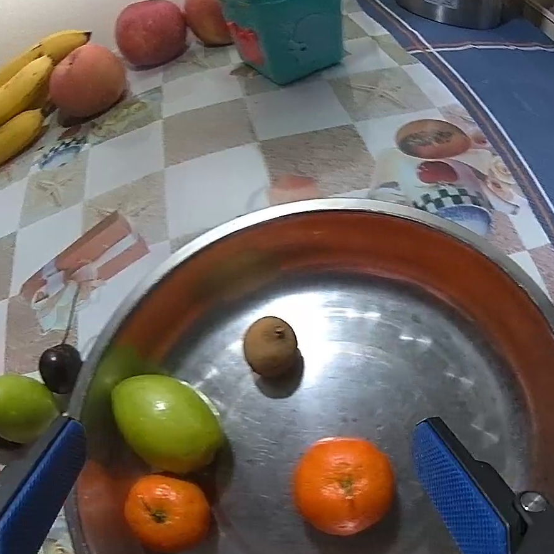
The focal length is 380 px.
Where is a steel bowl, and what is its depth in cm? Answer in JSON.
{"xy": [412, 318], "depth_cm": 17.5}
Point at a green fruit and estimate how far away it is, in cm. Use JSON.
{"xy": [165, 420], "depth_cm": 15.0}
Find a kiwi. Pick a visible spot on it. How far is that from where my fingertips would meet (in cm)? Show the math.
Where the fingertips would meet: at (248, 415), depth ≈ 12.9 cm
Kiwi: at (270, 338), depth ≈ 16.5 cm
Forward = object depth - fingertip depth = 16.5 - 12.9 = 3.6 cm
Right of the fingertips ≈ 1.0 cm
Down from the fingertips ≈ -2.4 cm
Straight-line distance = sqrt(forward^2 + right^2 + down^2) = sqrt(3.6^2 + 1.0^2 + (-2.4)^2) = 4.4 cm
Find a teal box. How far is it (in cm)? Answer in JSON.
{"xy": [287, 30], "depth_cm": 22.0}
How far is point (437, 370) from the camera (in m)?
0.164
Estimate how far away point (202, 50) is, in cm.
32.0
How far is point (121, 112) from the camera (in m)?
0.297
